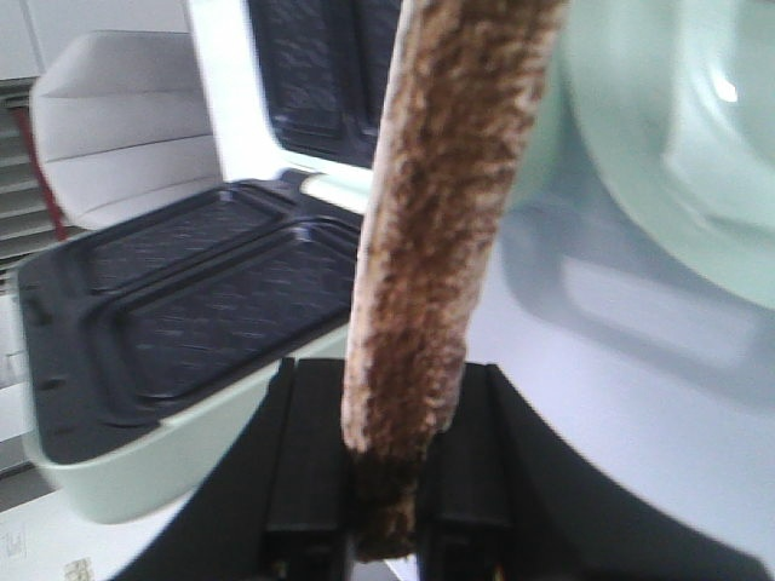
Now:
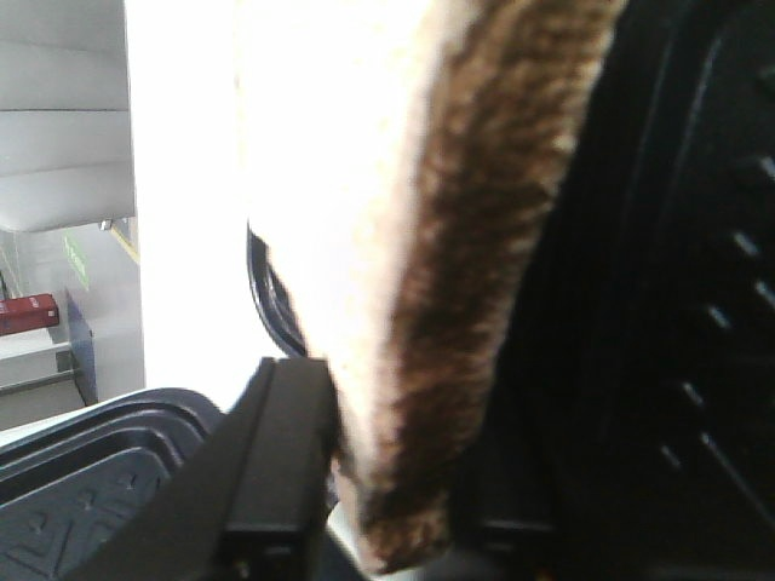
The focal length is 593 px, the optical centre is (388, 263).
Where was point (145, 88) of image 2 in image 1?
[214, 77]
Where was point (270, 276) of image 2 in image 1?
[276, 114]
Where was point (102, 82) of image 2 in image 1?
[187, 114]
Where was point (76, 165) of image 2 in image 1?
[178, 183]
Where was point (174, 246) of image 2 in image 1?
[247, 176]
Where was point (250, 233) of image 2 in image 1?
[264, 97]
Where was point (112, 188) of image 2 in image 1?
hidden
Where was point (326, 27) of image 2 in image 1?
out of view
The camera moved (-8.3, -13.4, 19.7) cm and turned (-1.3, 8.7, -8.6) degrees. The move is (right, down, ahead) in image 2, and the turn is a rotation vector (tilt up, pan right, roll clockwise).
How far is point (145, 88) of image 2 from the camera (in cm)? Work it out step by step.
Match in image 1: (214, 77)
Lens distortion: small
With the camera's turn undone = (214, 77) rotated by (1.3, -8.7, 8.6) degrees = (143, 19)
Disparity in y = 19 - 88 = -69 px
Pixels from centre = 19 - 263 = -244 px
Depth = (focal length × move down - pixels from centre × move ahead) / disparity = (593 × (-13.4) - (-244) × 19.7) / (-69) = (-7946.2 - (-4806.8)) / (-69) = -3139.4 / (-69) = 45.5 cm
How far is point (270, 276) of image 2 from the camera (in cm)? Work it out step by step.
Match in image 1: (276, 114)
Lens distortion: small
With the camera's turn undone = (276, 114) rotated by (1.3, -8.7, 8.6) degrees = (205, 71)
Disparity in y = 71 - 276 = -205 px
Pixels from centre = 71 - 263 = -192 px
Depth = (focal length × move down - pixels from centre × move ahead) / disparity = (593 × (-13.4) - (-192) × 19.7) / (-205) = (-7946.2 - (-3782.4)) / (-205) = -4163.8 / (-205) = 20.3 cm
